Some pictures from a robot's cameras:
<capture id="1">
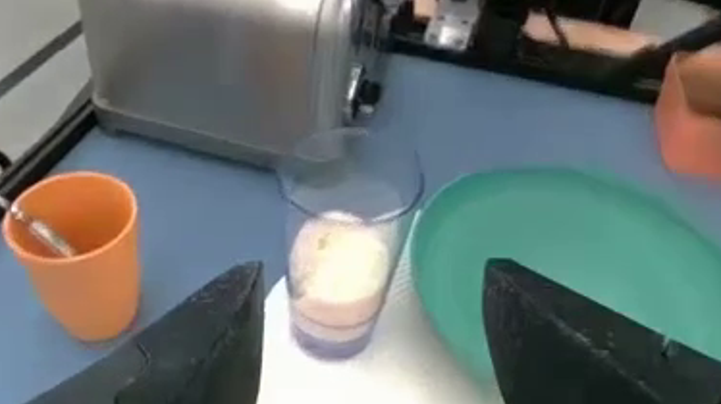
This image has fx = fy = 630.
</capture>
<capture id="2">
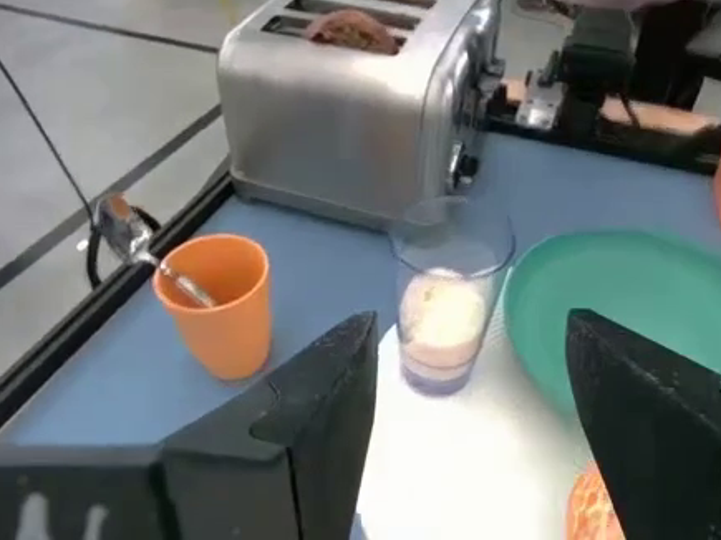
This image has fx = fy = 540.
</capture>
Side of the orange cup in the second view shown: left.
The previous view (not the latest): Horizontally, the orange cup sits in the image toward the left.
